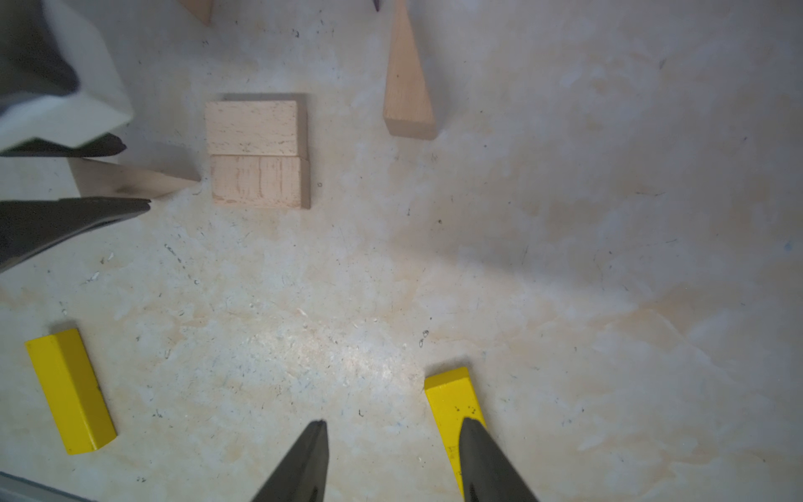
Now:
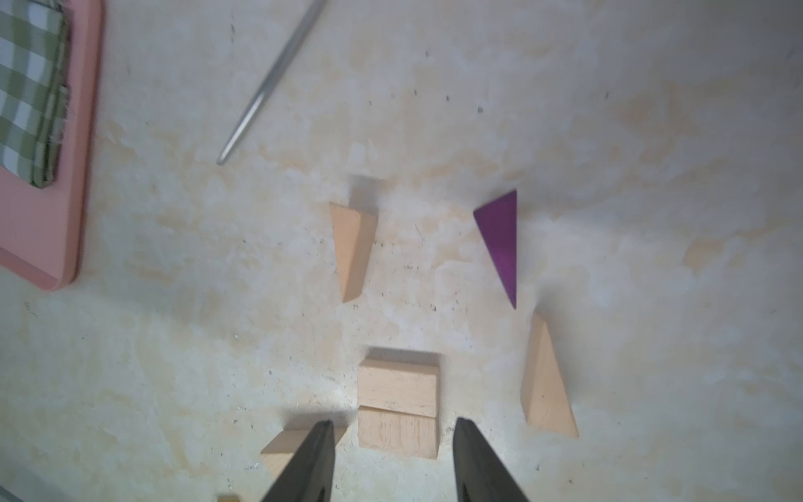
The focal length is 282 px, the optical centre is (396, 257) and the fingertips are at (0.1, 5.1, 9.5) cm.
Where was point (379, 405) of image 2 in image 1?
[233, 149]
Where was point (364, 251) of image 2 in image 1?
out of view
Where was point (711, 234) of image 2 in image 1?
out of view
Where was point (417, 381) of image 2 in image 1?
[274, 111]
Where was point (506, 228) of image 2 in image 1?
out of view
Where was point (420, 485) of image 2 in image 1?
[289, 258]
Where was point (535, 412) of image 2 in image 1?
[390, 98]
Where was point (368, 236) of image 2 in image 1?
out of view
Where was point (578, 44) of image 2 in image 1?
out of view
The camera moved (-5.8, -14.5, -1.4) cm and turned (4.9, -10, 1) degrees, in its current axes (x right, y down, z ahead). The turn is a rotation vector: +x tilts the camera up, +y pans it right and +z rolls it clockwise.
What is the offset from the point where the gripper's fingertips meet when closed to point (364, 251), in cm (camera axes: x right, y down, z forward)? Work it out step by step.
Same point in image 1: out of view, so can't triangulate
Estimated depth ≈ 20.2 cm
Right of the camera = (x - centre x) · depth / focal length = (364 - 396) · 20.2 / 282 = -2.3 cm
Down from the camera = (y - centre y) · depth / focal length = (251 - 257) · 20.2 / 282 = -0.4 cm
From the fingertips = (right, down, depth) - fingertips = (-2.3, -0.4, 20.2) - (0.1, 5.1, 9.5) = (-2.4, -5.5, 10.7) cm
If I closed now, would that point be between the fingertips? no
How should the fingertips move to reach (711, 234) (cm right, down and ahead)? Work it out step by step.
Same point in image 1: out of view, so can't triangulate
Estimated depth ≈ 15.5 cm
Right of the camera = (x - centre x) · depth / focal length = (711 - 396) · 15.5 / 282 = 17.3 cm
Down from the camera = (y - centre y) · depth / focal length = (234 - 257) · 15.5 / 282 = -1.3 cm
From the fingertips = (right, down, depth) - fingertips = (17.3, -1.3, 15.5) - (0.1, 5.1, 9.5) = (17.2, -6.4, 6.0) cm
If I closed now, would that point be between the fingertips? no
